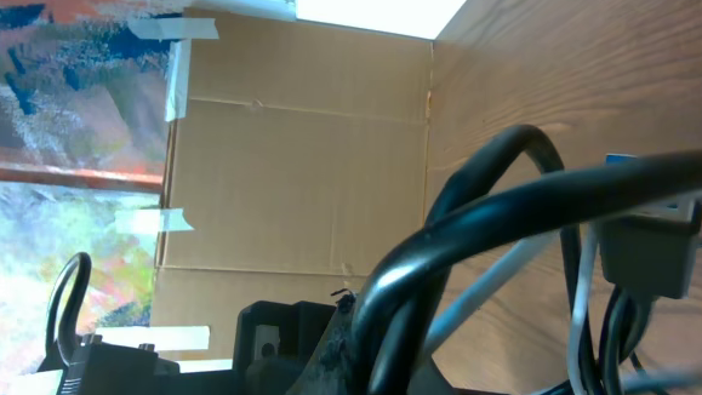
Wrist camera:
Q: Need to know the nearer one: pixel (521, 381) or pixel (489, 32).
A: pixel (521, 381)
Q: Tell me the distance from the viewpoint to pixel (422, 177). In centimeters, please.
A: I'd say 97.3 centimetres.
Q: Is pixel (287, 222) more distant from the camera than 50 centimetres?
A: yes
